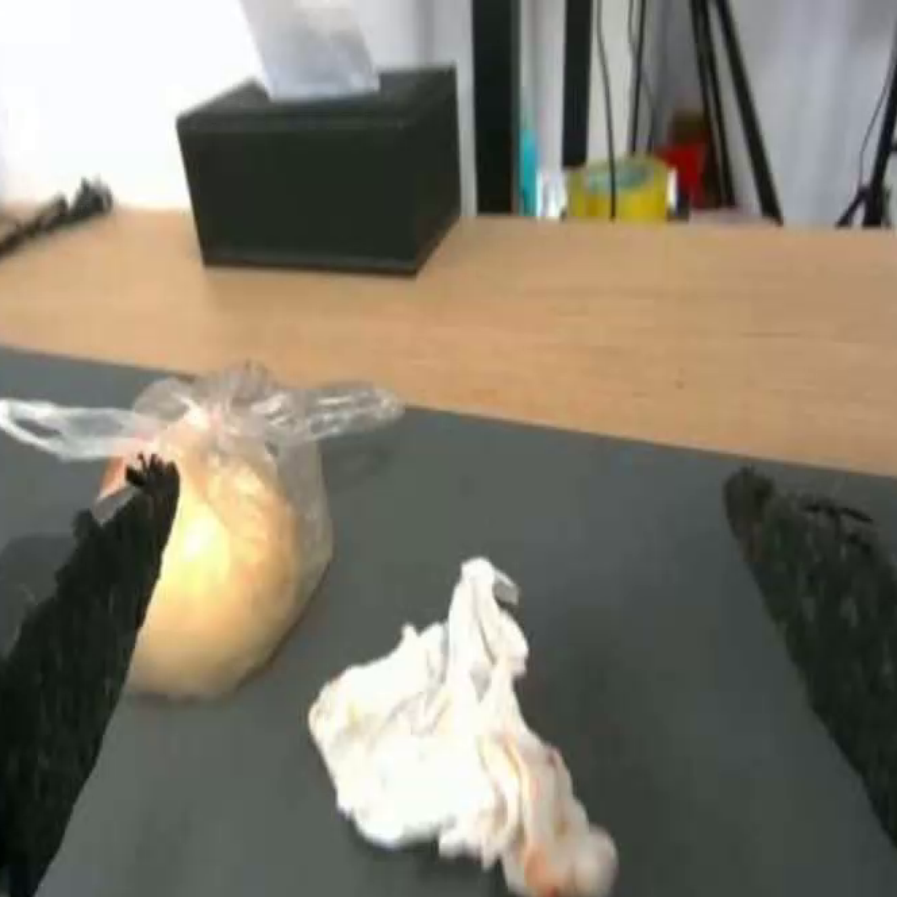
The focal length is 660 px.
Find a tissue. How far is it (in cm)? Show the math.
Location: (454, 735)
Edge pixels: (338, 806), (535, 731)
Apparent size = √((535 - 338)² + (806 - 731)²) = 211 px
Real size ≈ 6.3 cm
Distance = focal length × real size / apparent size = 660 × 6.3 / 211 = 19.7 cm
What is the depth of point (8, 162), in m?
0.81
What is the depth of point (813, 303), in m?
0.40
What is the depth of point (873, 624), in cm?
8.8
